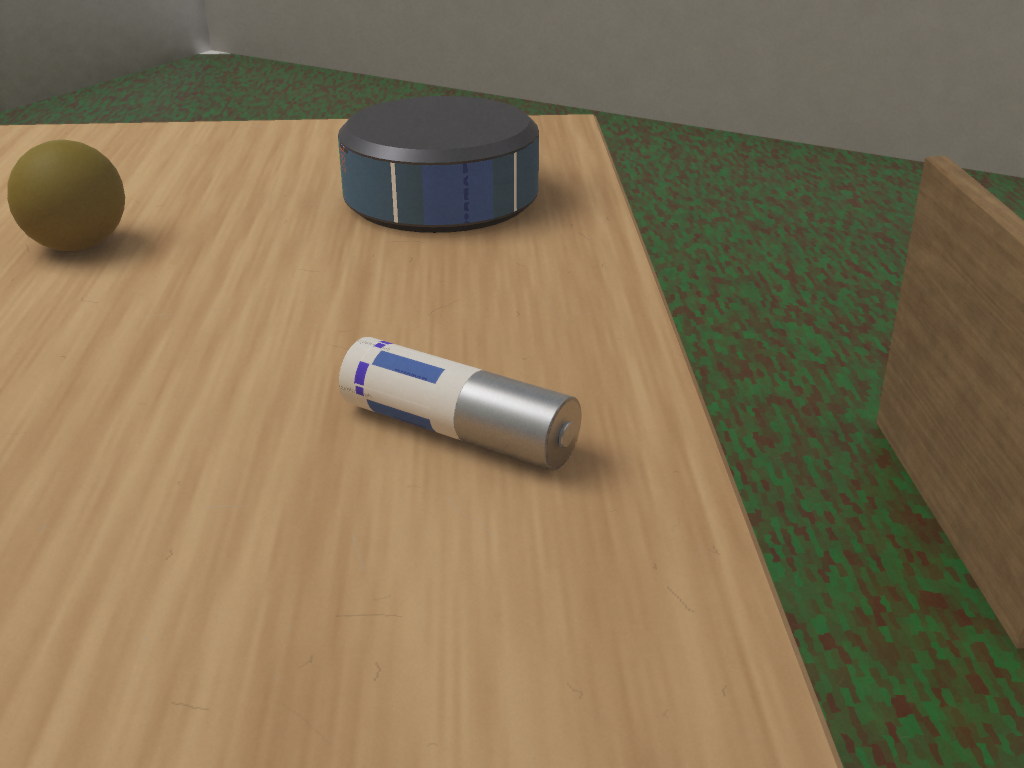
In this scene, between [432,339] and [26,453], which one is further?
[432,339]

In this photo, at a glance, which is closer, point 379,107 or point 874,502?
point 379,107

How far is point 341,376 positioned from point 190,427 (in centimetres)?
4.7

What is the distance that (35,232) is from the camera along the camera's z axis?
16.73 inches

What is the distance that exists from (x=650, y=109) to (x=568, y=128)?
10.945 feet

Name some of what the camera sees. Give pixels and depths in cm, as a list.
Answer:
- ball (66, 195): 41.8 cm

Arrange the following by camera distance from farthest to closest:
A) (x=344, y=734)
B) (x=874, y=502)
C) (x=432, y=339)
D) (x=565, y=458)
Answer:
(x=874, y=502), (x=432, y=339), (x=565, y=458), (x=344, y=734)

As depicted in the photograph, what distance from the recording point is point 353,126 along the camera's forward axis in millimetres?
469

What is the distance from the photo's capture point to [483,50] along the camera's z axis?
158.41 inches

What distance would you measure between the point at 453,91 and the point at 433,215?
381.0cm

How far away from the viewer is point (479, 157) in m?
0.44

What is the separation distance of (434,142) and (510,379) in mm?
170

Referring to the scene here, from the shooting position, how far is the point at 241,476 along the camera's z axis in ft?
1.01

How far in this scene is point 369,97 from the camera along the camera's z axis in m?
4.06

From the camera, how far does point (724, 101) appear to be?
3645 millimetres

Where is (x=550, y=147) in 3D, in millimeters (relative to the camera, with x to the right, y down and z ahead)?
(19, -117, 554)

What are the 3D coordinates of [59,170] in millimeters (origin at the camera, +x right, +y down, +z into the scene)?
(-168, -79, 417)

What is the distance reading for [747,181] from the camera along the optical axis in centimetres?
326.5
